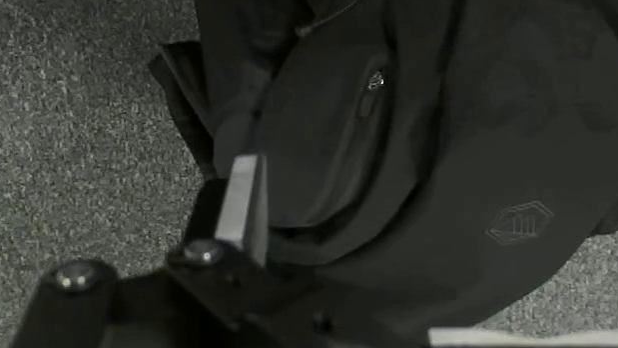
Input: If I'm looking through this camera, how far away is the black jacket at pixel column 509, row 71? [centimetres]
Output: 46.6
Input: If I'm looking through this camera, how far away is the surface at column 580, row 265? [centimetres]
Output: 169.0
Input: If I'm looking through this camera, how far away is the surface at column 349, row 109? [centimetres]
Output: 50.9
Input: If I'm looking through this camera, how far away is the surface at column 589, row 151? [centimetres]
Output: 49.0
